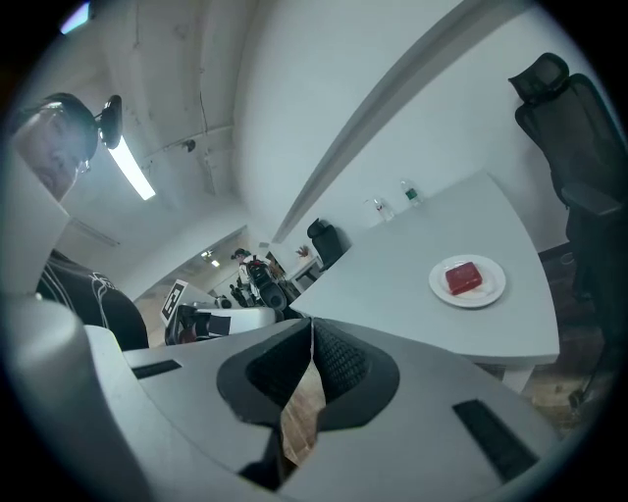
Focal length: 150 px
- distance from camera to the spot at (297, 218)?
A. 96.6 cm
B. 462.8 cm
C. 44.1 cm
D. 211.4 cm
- D
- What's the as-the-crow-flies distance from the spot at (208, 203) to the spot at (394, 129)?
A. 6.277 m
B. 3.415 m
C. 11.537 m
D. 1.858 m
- B
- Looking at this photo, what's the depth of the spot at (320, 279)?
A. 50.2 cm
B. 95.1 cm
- B
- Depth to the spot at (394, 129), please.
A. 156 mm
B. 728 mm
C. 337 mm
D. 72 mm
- B
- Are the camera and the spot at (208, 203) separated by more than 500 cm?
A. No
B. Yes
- A
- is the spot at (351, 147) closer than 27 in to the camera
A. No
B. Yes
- A
